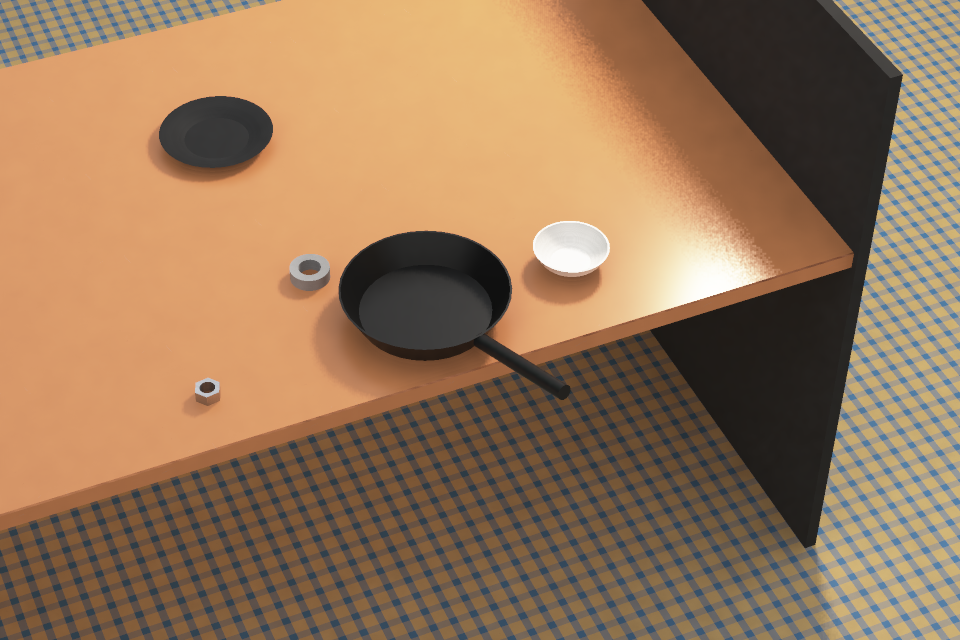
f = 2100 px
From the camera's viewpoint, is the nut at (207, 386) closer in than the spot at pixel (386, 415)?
yes

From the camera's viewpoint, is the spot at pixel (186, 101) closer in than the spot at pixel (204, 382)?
no

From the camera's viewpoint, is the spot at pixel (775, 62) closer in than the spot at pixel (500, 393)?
yes

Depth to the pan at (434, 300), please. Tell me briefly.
294 cm, roughly.

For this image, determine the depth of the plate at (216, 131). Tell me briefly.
Around 320 cm.

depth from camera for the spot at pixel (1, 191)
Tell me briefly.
Close to 310 cm.

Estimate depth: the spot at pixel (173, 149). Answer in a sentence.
It's roughly 316 cm from the lens.

